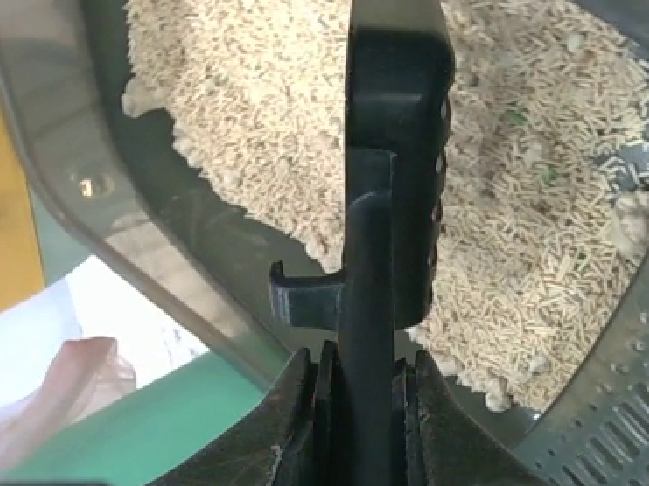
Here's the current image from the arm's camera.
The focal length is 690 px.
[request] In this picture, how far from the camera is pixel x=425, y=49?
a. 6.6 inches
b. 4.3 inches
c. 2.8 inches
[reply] a. 6.6 inches
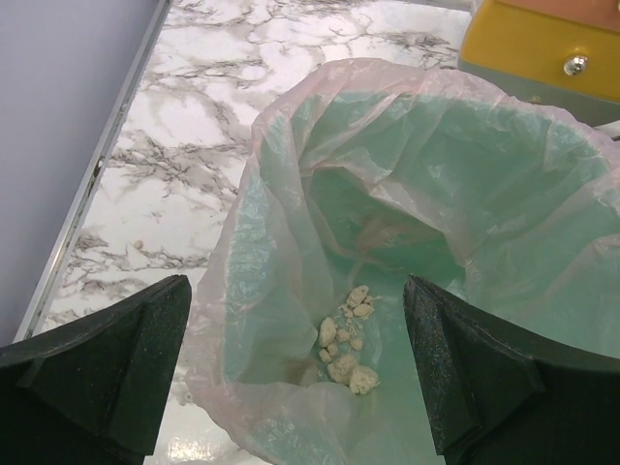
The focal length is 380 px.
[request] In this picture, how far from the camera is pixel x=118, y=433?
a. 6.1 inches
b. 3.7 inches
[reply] b. 3.7 inches
